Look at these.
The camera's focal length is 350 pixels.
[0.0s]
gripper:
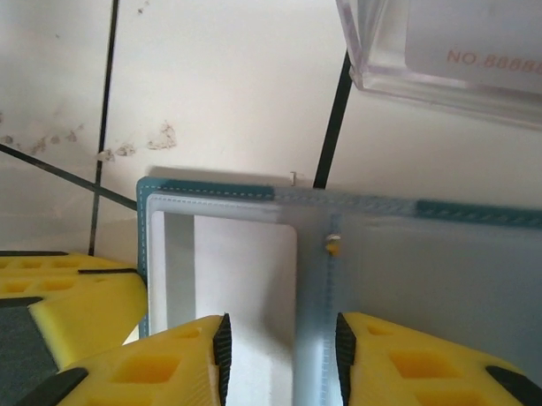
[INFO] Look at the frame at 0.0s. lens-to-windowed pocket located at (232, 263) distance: 11 centimetres
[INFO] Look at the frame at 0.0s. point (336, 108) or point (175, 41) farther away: point (175, 41)
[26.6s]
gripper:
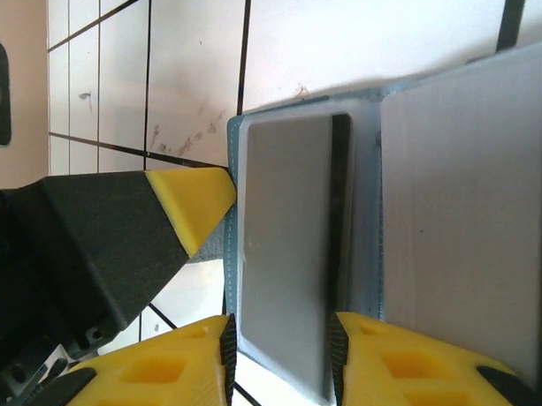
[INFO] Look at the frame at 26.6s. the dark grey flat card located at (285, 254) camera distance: 12 centimetres
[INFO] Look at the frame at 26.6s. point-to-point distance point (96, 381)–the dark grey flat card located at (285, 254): 7 centimetres
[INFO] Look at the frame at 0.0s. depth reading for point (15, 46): 17 centimetres
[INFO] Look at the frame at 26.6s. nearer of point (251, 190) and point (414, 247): point (414, 247)
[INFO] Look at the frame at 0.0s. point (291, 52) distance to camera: 10 centimetres
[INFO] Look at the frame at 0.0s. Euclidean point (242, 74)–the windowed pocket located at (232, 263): 6 centimetres
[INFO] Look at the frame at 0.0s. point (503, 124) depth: 8 centimetres
